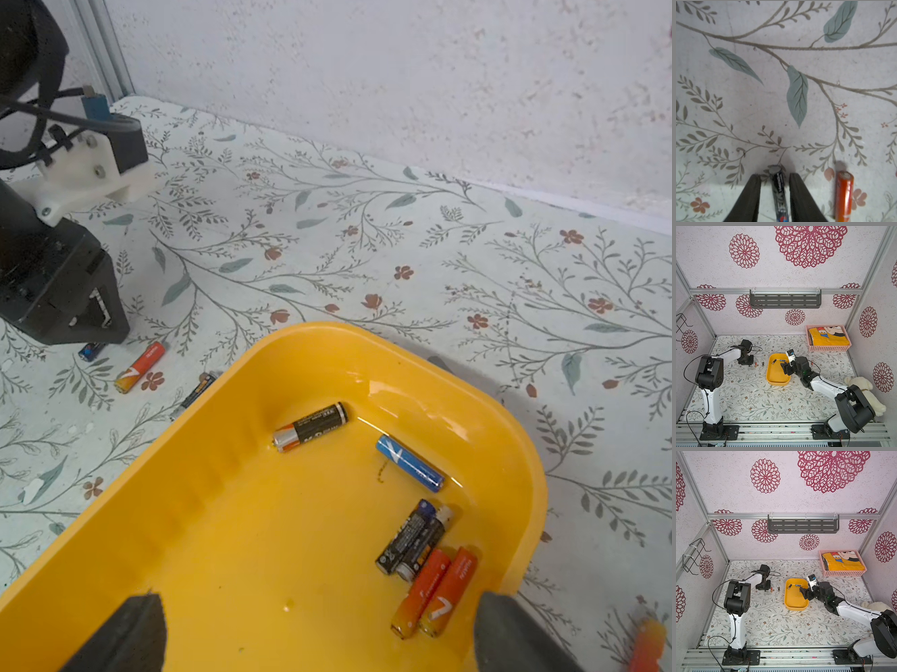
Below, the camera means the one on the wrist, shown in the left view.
Measured from the fingertips, the loose orange battery at 642,661 is 8 inches away.
The horizontal offset in the image from the tool tip to the blue battery at 410,463 is 2 inches right.
From the end effector fingertips to the black-and-orange battery at 310,424 it is 8 inches.
Projected onto the approach axis, the distance from the fingertips to the blue battery at 410,463 comes to 6 inches.
